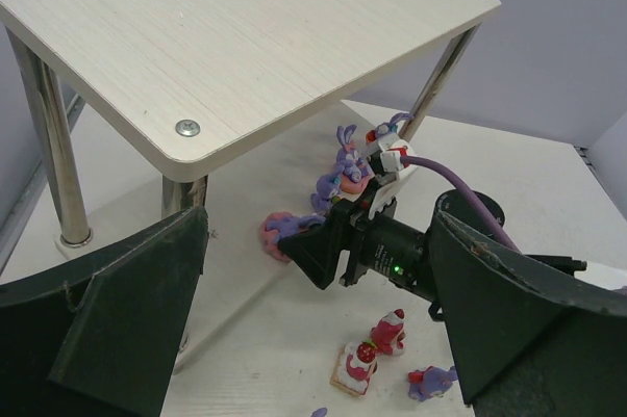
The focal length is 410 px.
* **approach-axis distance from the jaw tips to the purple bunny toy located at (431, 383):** 2.8 cm
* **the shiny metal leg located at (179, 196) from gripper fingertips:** 11.1 cm
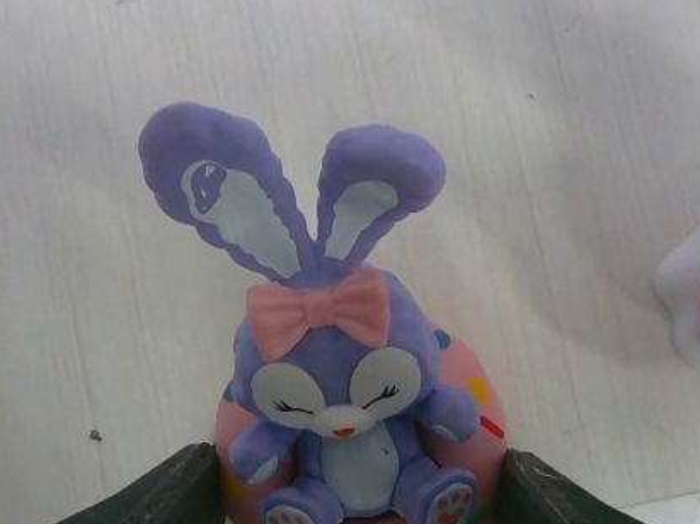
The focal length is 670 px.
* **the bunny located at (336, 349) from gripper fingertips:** 4.6 cm
